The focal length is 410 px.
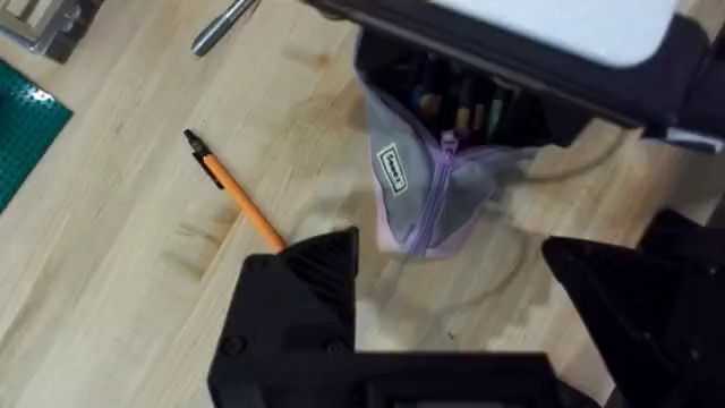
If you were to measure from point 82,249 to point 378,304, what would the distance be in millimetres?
289

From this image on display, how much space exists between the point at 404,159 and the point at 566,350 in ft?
0.73

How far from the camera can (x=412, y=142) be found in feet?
0.97

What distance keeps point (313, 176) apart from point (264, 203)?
5.2 centimetres

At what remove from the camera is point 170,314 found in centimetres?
38.6

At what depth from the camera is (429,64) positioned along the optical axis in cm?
35.0

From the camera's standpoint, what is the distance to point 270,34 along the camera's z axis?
0.39 metres

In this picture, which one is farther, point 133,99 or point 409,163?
point 133,99

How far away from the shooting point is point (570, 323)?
0.36m

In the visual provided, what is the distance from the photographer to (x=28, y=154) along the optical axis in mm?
405

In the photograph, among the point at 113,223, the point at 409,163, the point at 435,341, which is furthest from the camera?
the point at 113,223

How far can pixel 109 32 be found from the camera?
408 millimetres

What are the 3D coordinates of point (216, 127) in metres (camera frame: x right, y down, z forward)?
(-0.136, -0.077, 0.393)

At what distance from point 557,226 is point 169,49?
40.0 cm

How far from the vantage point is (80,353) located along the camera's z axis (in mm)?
390

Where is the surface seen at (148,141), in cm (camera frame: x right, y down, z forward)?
(-20.3, -6.5, 39.8)

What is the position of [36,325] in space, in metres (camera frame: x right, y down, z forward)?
(-0.309, 0.113, 0.396)

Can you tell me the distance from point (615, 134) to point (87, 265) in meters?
0.50

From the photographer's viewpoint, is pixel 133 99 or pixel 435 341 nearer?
pixel 435 341

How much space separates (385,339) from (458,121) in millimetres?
199

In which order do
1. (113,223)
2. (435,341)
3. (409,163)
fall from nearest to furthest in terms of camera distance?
(409,163), (435,341), (113,223)

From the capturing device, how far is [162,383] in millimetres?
382

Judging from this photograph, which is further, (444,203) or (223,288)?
(223,288)
